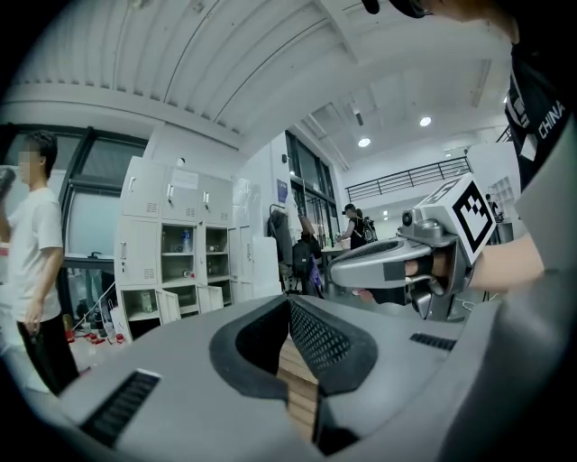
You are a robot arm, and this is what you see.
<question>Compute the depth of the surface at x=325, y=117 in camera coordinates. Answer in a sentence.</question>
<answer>I'd estimate 3.89 metres.</answer>
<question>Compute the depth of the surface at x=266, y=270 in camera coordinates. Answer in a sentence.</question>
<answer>I'd estimate 1.35 metres.</answer>
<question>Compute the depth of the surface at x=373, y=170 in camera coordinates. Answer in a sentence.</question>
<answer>I'd estimate 5.58 metres.</answer>
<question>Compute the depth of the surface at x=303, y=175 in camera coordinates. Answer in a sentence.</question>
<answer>I'd estimate 4.01 metres.</answer>
